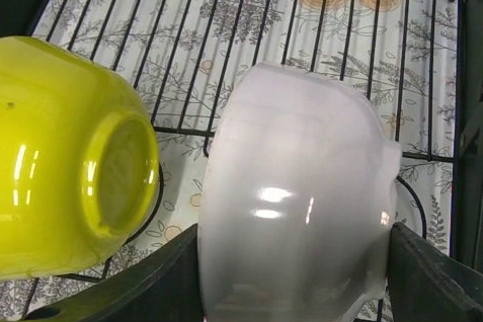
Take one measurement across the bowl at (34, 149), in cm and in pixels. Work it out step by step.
Real size: about 10.0 cm
Edge pixels: (29, 38), (37, 276)
Size in the image = sqrt((37 - 29)^2 + (276 - 38)^2) = 238 px
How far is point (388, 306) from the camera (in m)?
0.231
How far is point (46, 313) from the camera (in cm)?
7.6
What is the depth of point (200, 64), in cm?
29.9
